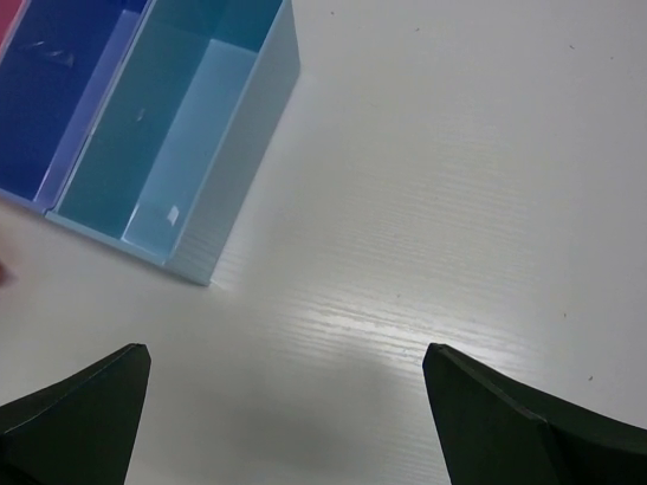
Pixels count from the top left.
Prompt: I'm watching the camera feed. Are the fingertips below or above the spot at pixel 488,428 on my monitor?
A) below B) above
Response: B)

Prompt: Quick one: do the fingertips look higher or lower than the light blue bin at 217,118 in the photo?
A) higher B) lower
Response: B)

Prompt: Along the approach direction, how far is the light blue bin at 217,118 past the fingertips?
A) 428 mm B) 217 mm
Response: B)

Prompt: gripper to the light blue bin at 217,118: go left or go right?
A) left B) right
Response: A)

